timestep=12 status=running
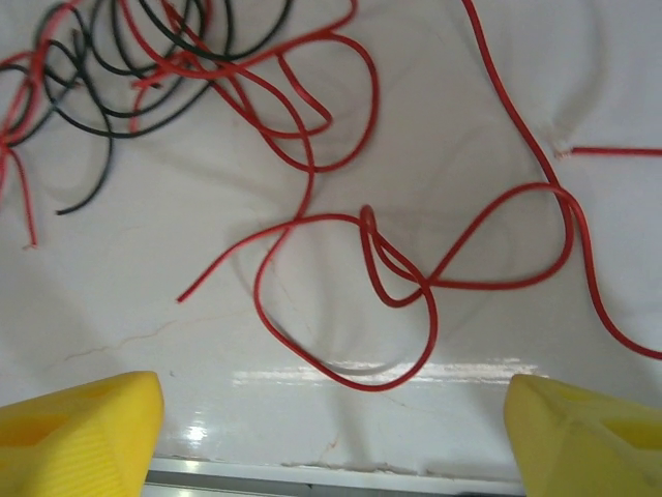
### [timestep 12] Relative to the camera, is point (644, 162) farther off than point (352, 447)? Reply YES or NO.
NO

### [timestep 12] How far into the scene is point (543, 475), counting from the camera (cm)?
~7.9cm

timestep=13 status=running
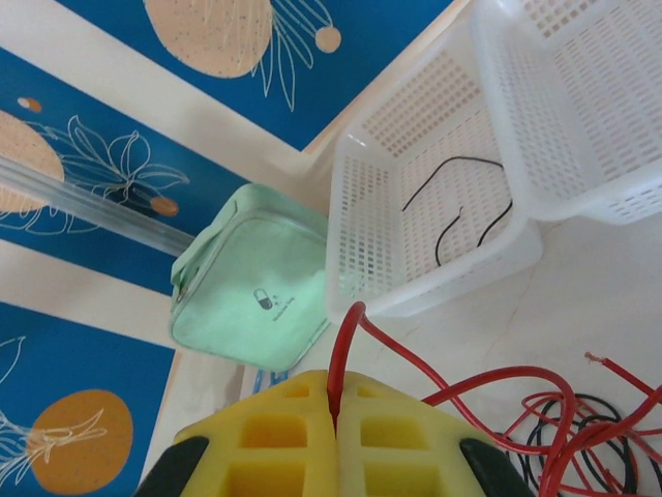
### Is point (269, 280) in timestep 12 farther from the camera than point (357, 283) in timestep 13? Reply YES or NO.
NO

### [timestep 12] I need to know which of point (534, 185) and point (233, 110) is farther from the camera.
point (233, 110)

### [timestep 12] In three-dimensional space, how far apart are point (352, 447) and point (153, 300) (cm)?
~14.3cm

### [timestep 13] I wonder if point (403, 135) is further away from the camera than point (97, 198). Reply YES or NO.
NO

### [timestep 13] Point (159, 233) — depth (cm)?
~90.4cm

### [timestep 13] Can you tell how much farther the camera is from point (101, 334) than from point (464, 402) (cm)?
~35.5cm

